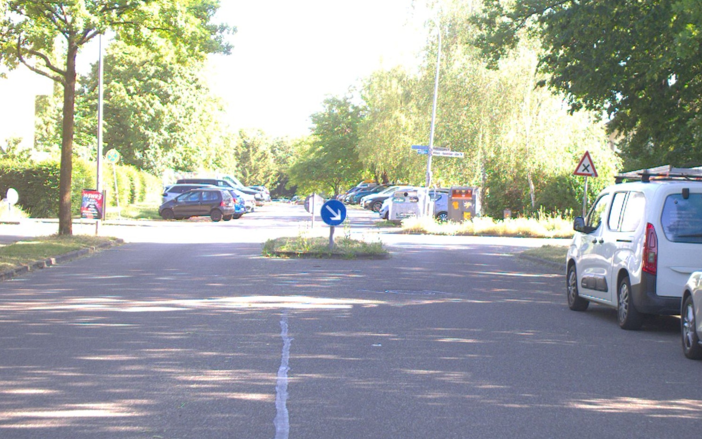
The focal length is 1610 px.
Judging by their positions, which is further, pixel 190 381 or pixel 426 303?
pixel 426 303

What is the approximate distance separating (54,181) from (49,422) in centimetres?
6562

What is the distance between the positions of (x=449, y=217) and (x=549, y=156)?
5.45 m

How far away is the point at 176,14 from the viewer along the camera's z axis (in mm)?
40735

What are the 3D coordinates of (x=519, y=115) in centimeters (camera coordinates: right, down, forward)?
(712, -439, 6814)

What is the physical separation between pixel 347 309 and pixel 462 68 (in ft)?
173

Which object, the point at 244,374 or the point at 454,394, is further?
the point at 244,374

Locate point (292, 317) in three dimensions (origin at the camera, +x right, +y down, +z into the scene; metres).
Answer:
(-0.71, 1.18, 19.65)

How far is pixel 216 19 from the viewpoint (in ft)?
141

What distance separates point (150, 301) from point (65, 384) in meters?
9.41

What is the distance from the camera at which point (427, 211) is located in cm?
6910

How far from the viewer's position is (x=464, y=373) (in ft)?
45.3

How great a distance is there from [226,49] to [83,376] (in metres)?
29.2

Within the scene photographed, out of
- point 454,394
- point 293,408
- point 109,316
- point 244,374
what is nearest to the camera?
point 293,408

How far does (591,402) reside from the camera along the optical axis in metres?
12.2

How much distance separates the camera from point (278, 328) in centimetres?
1811

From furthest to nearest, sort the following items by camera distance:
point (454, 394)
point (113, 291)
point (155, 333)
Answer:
point (113, 291) → point (155, 333) → point (454, 394)

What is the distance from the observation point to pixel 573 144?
68.0 meters

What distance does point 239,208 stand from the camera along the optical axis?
7343cm

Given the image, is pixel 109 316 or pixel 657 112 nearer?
pixel 109 316

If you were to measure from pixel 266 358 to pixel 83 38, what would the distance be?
29361mm

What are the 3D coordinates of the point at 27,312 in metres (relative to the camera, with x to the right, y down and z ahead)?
(-4.08, 1.16, 20.45)

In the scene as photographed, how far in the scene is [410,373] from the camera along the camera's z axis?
45.1 ft
